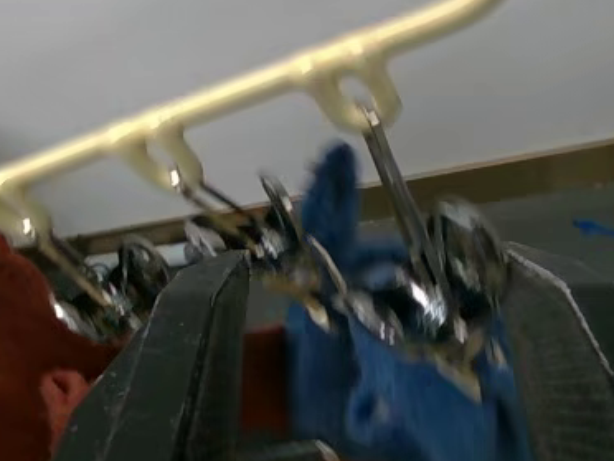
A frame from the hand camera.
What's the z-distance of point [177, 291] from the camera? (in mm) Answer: 86 millimetres
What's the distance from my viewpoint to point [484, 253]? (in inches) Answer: 4.2 inches
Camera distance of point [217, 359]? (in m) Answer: 0.076 metres
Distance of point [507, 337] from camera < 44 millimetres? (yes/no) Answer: no
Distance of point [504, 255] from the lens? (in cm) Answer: 9.9 centimetres
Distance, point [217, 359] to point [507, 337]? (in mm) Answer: 48 millimetres
